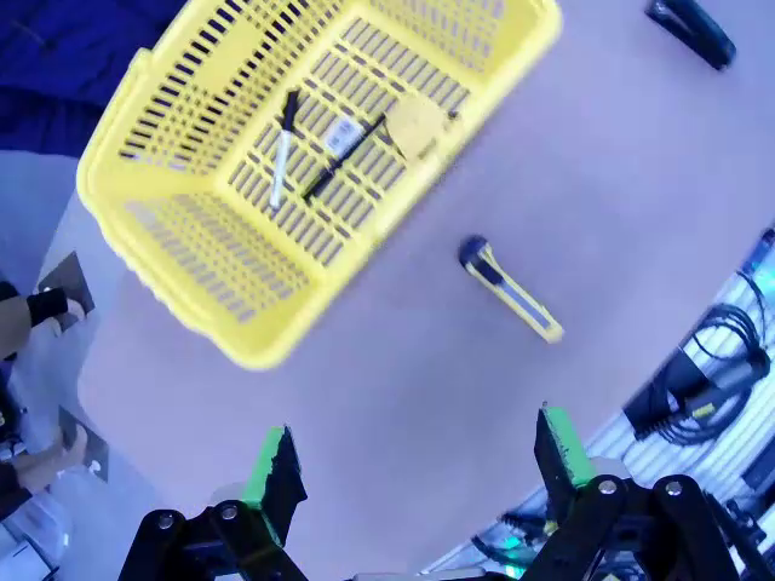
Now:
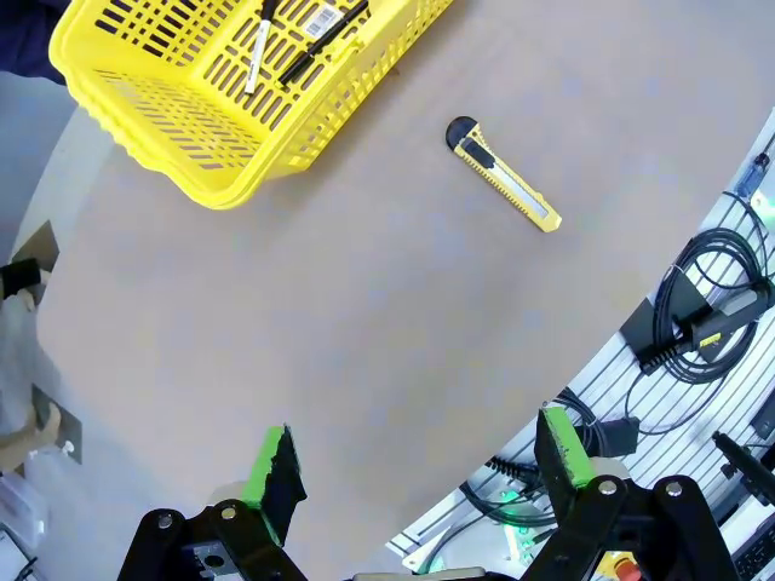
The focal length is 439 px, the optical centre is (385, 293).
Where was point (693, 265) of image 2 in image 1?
[692, 340]
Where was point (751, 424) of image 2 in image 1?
[742, 477]
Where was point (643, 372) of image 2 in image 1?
[637, 439]
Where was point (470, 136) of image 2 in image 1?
[480, 255]
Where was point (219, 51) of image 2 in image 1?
[242, 157]
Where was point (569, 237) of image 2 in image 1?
[568, 343]
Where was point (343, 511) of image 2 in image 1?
[363, 561]
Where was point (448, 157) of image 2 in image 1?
[460, 274]
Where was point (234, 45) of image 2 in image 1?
[256, 152]
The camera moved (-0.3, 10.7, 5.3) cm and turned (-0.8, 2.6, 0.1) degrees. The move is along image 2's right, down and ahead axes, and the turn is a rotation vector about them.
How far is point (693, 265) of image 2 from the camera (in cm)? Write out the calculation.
In image 1: (692, 340)
Lens distortion: too large to triangulate
Depth ≈ 53.3 cm
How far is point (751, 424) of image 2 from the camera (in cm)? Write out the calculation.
In image 1: (742, 477)
Lens distortion: too large to triangulate
Depth ≈ 55.6 cm
